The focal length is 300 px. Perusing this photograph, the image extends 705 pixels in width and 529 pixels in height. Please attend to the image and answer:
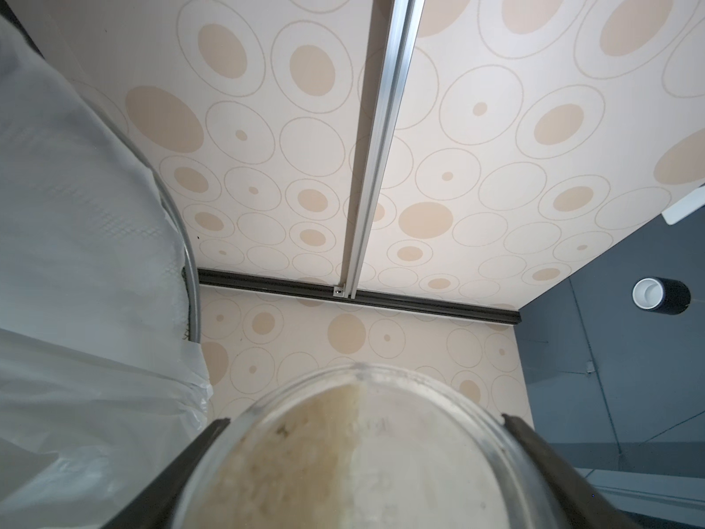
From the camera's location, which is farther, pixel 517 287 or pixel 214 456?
pixel 517 287

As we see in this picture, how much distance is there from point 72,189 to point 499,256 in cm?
69.1

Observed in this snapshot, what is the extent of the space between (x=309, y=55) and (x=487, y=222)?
1.354 feet

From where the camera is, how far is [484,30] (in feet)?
1.047

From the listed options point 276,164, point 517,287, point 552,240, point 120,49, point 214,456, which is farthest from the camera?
point 517,287

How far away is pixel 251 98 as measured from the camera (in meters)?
0.418

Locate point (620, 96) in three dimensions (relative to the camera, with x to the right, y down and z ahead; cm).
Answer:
(33.8, -19.8, 35.6)

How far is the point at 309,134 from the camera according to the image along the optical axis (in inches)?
17.92

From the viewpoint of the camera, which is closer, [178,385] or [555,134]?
[178,385]

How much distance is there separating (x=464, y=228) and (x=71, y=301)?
57.6cm

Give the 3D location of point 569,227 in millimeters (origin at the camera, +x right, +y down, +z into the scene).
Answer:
(423, -68, 554)

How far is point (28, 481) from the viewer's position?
16.7 centimetres

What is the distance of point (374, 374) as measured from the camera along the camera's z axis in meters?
0.093

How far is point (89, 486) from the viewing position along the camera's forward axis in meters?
0.173

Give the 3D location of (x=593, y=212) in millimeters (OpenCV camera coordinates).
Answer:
(442, -89, 520)

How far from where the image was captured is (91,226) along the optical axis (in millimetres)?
161

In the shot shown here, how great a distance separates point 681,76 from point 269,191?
0.595 metres

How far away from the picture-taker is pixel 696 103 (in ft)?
1.159

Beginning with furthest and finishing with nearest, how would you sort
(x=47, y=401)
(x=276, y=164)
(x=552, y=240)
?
(x=552, y=240), (x=276, y=164), (x=47, y=401)

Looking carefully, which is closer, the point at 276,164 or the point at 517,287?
the point at 276,164

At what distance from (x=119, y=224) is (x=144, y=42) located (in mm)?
343

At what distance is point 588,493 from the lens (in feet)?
0.202

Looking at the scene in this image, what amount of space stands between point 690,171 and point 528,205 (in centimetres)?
22.2
